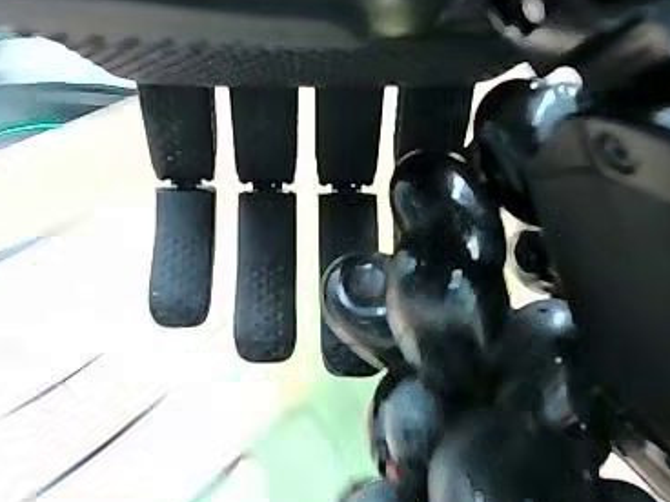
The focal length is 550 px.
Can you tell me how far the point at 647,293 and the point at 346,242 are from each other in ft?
0.248

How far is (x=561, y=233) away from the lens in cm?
7.7

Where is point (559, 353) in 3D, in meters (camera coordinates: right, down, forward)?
(0.034, 0.016, 0.086)

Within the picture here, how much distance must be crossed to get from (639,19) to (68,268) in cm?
39.0

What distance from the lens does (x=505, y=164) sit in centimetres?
8.8

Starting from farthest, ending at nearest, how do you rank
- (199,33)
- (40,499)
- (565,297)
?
1. (40,499)
2. (565,297)
3. (199,33)

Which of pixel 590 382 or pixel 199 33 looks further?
pixel 590 382

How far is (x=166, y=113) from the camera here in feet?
0.382

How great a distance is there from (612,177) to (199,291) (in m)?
0.095

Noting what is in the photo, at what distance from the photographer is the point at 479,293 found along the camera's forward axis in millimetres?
87

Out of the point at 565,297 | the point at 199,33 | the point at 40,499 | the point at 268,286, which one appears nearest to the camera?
the point at 199,33

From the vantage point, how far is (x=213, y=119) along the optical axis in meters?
0.126

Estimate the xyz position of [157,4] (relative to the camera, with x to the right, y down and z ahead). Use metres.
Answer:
(-0.018, -0.026, 0.056)

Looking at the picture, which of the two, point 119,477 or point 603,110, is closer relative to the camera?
point 603,110

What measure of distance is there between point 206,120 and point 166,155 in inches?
0.54

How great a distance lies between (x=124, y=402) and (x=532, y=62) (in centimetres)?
29.3

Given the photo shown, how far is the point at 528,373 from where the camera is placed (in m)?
0.084

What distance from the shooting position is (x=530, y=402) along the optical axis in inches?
3.16

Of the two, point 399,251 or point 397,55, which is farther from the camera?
point 399,251

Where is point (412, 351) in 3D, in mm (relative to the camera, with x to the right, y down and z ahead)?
(12, 16, 86)

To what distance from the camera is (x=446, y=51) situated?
71 millimetres

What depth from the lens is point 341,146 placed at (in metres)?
0.130
